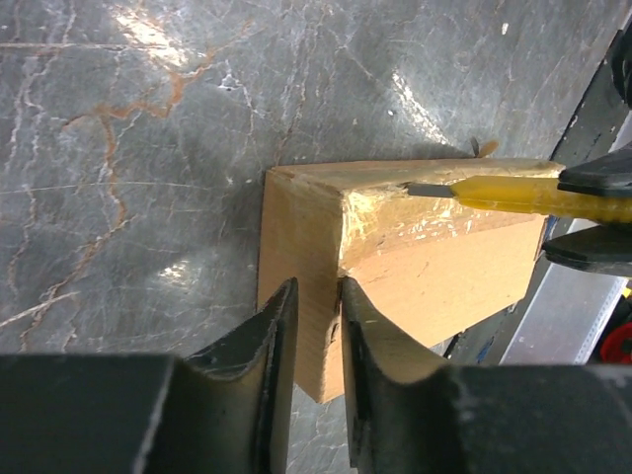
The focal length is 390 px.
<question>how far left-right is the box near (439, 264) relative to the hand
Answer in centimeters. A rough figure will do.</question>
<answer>right: 6 centimeters</answer>
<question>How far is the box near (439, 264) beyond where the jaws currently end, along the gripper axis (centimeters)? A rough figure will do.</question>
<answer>3 centimeters</answer>
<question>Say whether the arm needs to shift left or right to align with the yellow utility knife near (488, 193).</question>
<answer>right</answer>
